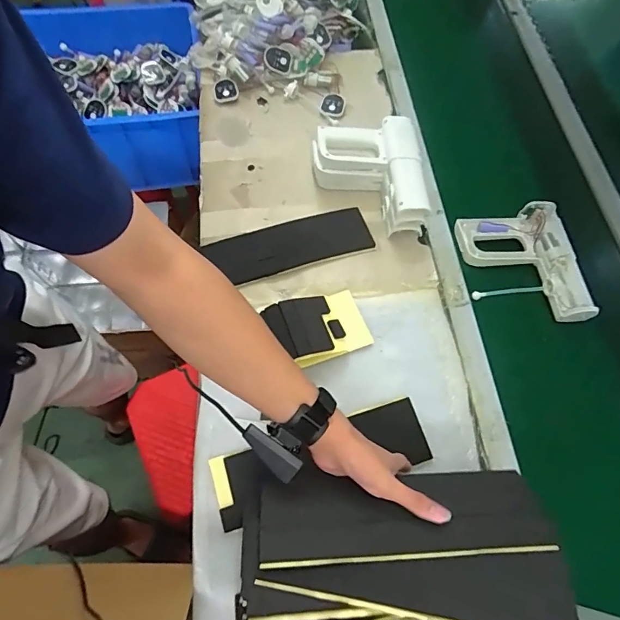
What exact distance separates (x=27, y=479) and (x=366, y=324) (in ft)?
1.866

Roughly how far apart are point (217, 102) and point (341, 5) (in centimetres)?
37.5

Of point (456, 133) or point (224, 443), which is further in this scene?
point (456, 133)

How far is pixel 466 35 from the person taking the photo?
1.024 m

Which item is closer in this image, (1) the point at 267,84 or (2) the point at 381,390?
(2) the point at 381,390

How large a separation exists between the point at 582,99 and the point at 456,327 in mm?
933

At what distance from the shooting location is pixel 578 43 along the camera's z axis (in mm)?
1079

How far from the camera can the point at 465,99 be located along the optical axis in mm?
1187

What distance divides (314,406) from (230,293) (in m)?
0.141

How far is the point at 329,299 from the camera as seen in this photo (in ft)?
2.314

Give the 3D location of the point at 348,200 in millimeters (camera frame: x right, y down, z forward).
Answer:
(71, -201, 804)

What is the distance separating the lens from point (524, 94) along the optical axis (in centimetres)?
104.6

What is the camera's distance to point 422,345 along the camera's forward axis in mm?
717

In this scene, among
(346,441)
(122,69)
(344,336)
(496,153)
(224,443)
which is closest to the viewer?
(346,441)

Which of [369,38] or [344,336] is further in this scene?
[369,38]

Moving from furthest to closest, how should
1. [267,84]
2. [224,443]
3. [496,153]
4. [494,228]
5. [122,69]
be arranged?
[496,153] → [122,69] → [267,84] → [494,228] → [224,443]

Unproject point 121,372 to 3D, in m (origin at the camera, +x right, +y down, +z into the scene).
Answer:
(-0.365, 0.121, 0.845)

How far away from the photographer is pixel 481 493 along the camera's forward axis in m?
0.514

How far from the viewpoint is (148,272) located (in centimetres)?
35.8

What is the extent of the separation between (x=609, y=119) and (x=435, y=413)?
1068mm

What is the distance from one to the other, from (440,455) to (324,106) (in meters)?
0.713

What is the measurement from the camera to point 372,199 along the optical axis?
2.615ft

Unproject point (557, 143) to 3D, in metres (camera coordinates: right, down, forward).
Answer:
(0.616, -0.417, 1.091)
